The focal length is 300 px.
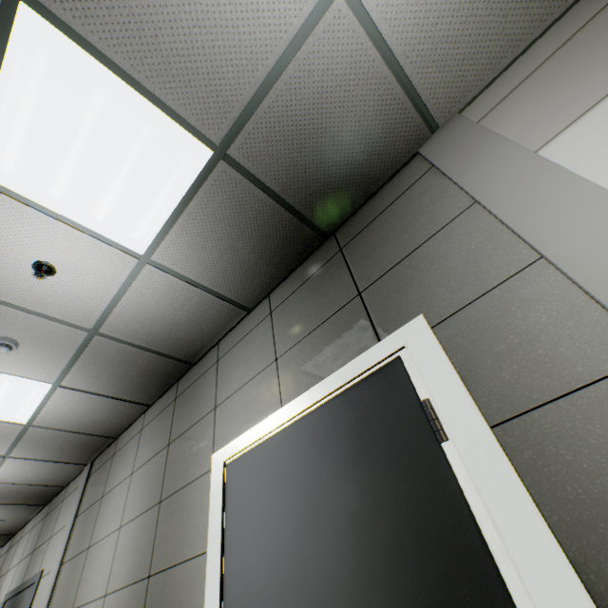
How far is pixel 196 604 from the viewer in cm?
182

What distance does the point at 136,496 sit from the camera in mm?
3018

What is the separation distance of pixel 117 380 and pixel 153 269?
1.64m

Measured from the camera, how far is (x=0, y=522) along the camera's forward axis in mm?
5676

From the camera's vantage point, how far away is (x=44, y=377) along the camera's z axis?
9.99 feet

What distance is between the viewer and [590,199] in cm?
117

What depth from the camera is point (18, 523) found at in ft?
19.4

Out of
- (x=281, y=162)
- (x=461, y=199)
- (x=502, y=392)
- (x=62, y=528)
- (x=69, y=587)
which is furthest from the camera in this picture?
(x=62, y=528)

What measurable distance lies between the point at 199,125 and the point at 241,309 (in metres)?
1.52

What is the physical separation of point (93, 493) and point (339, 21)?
544cm

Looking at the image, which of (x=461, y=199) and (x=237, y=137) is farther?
(x=237, y=137)

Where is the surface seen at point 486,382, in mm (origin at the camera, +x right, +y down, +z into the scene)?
(718, 308, 1193)

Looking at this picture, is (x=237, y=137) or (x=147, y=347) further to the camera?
(x=147, y=347)

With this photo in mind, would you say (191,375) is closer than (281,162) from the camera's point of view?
No

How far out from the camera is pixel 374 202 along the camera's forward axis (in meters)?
2.20

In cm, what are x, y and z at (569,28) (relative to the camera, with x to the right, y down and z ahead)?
(140, -145, 160)

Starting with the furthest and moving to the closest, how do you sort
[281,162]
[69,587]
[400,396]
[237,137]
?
[69,587], [281,162], [237,137], [400,396]

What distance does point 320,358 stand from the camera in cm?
193

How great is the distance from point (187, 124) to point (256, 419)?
6.27ft

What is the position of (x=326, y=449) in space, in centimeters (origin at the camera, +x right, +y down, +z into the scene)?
(12, 76, 159)

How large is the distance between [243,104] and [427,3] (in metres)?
1.05

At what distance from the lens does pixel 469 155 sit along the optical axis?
169 cm

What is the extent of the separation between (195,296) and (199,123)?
4.46 ft
